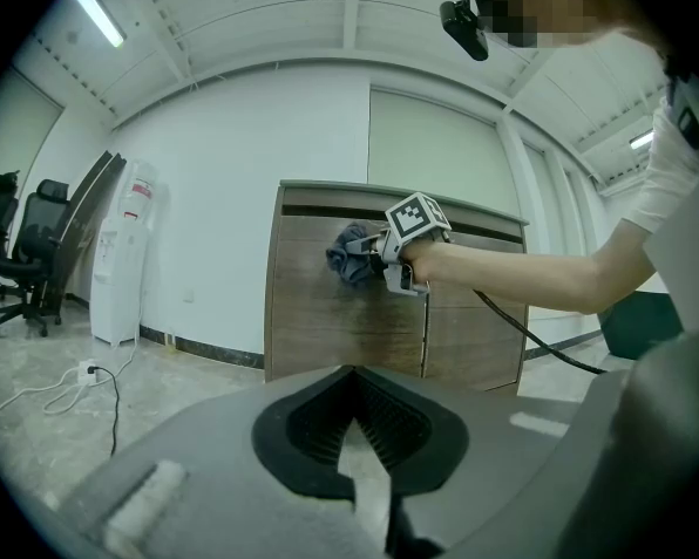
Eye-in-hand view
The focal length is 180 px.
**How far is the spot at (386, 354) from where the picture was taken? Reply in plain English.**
Looks like 38.5 cm.

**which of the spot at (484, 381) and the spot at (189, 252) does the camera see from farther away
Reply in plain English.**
I'd go with the spot at (189, 252).

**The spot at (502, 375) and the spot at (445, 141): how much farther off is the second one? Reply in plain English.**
It's 82.1 cm deeper.

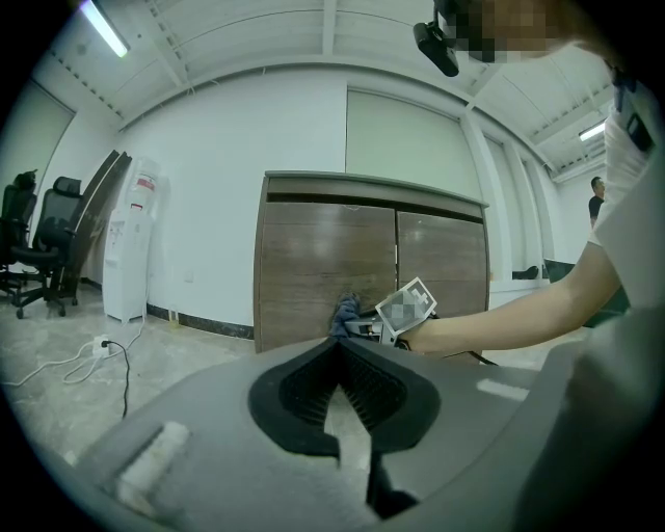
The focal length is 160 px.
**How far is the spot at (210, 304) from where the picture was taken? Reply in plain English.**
Looks like 87.3 cm.

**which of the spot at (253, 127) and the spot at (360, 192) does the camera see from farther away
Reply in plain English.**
I'd go with the spot at (253, 127).

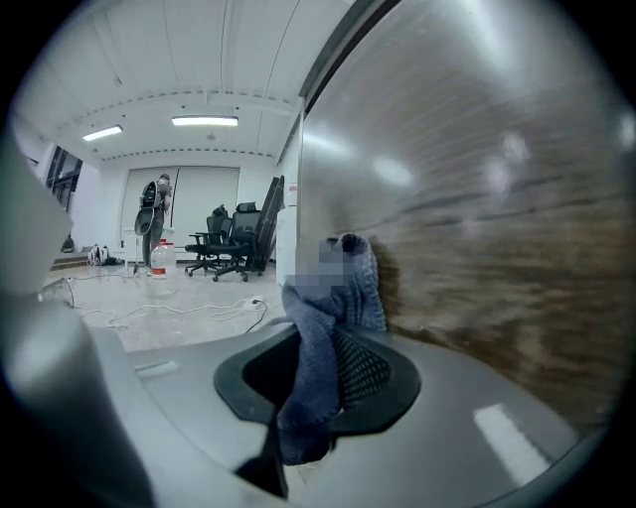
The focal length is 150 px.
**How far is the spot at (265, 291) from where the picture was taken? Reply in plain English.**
Looks like 134.4 cm.

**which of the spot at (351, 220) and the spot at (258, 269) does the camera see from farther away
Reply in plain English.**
I'd go with the spot at (258, 269).

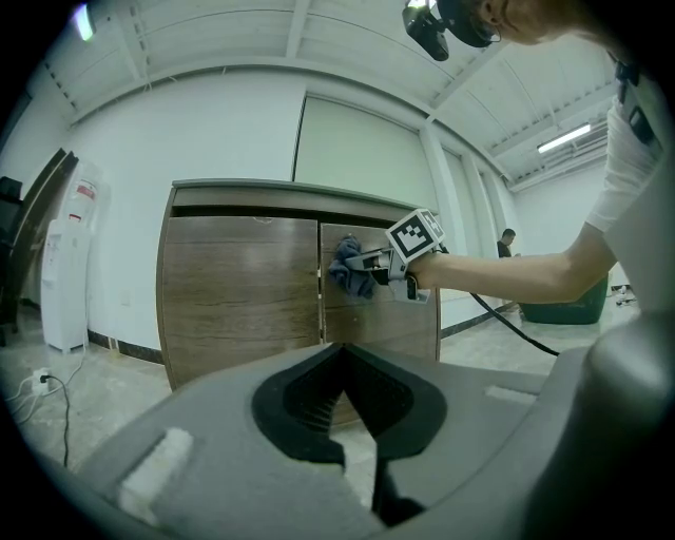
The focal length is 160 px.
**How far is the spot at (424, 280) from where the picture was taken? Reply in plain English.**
Looks like 26.2 cm.

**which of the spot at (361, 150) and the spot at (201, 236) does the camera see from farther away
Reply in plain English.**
I'd go with the spot at (361, 150).

